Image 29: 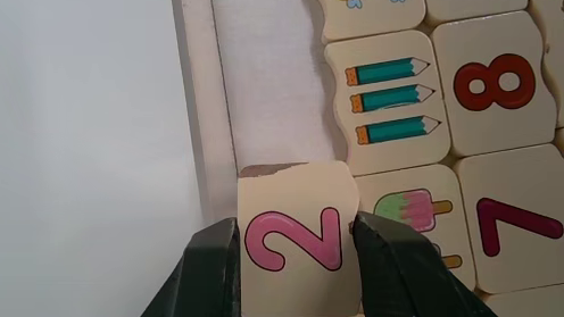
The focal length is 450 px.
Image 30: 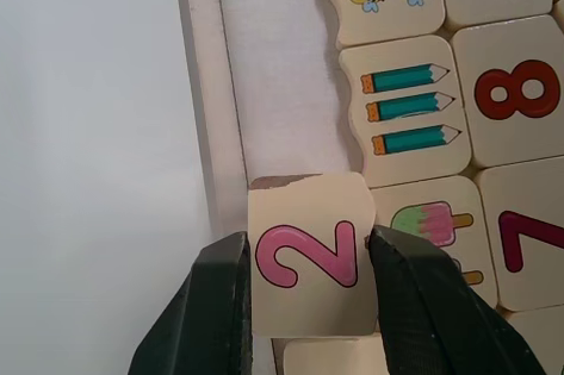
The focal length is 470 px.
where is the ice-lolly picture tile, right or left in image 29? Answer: right
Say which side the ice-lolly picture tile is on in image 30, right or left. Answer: right
